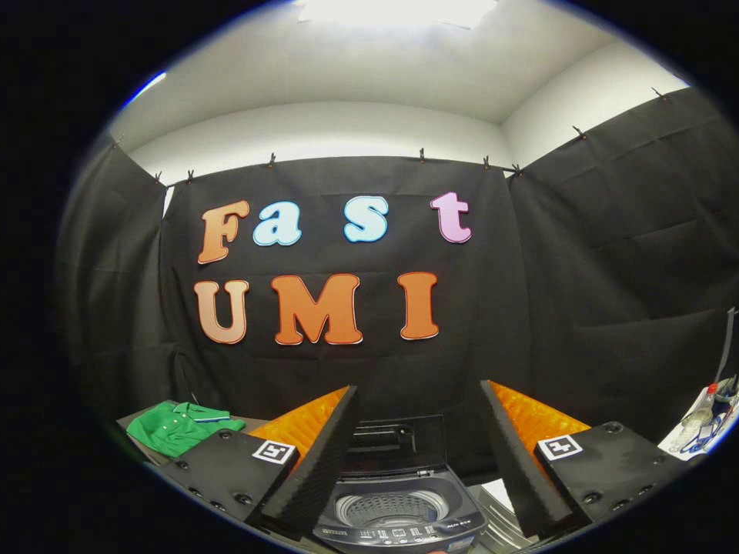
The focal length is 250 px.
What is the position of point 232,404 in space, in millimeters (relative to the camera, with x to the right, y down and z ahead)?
(-792, 752, 1051)

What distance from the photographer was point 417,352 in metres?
1.021

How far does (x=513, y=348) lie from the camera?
101.2cm

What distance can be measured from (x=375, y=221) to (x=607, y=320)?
1.164m

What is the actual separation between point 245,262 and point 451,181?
1.185 m

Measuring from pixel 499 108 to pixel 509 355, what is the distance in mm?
2845

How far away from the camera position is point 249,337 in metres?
1.050

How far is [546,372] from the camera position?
35.22 inches

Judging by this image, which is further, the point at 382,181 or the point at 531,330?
the point at 382,181

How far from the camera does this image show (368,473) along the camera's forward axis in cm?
50.9

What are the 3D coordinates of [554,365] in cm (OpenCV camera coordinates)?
(83.4, 47.5, 86.4)

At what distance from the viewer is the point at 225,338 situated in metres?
1.056

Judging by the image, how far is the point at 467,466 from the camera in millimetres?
899

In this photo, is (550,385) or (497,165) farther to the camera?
(497,165)

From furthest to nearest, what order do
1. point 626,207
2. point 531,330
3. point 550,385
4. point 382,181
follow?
point 382,181 > point 531,330 > point 550,385 > point 626,207

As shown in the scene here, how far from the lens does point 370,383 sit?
0.999 metres

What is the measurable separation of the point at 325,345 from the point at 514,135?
9.113ft

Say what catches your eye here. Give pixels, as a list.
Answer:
- green polo shirt [178, 425]
- small top-loading washing machine [399, 517]
